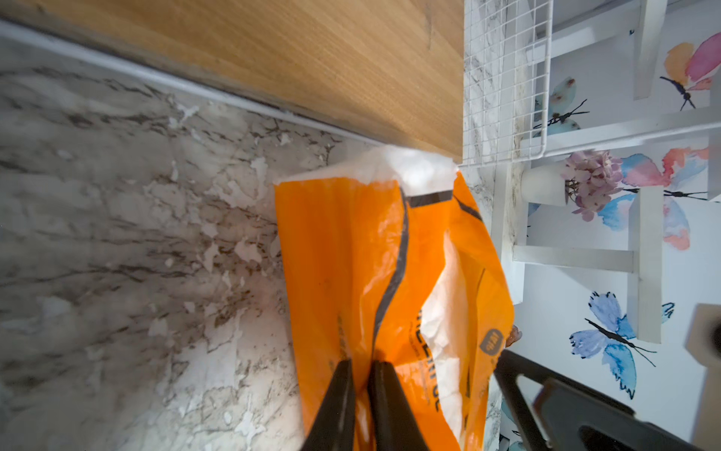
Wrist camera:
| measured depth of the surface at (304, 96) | 12 centimetres |
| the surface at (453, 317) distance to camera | 11 centimetres |
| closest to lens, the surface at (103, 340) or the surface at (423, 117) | the surface at (103, 340) |
